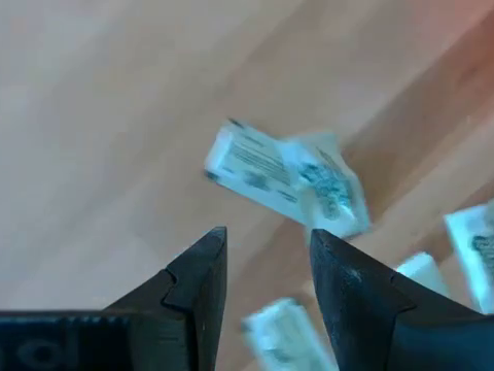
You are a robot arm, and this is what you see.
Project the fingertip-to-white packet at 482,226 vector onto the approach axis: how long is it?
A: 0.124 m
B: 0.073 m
B
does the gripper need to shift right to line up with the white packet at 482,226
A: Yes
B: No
A
